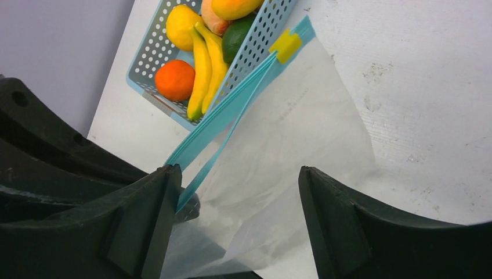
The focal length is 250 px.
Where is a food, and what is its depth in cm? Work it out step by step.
Pixel: (234, 36)
Edge pixels: (223, 57), (244, 17)
Span in pixels = sqrt((244 - 223)^2 + (57 - 17)^2) = 45 px
Physical span ≈ 6.7 cm
Distance = focal length * physical span / span in pixels = 250 * 6.7 / 45 = 37.2 cm
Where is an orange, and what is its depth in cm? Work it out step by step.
Pixel: (174, 75)
Edge pixels: (171, 100), (177, 59)
Span in pixels = sqrt((177 - 171)^2 + (100 - 59)^2) = 41 px
Physical span ≈ 7.2 cm
Distance = focal length * physical span / span in pixels = 250 * 7.2 / 41 = 43.9 cm
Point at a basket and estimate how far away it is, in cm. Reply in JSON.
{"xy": [158, 52], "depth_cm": 48.7}
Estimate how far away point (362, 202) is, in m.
0.09
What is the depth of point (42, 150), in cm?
12.0
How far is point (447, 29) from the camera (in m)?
0.31
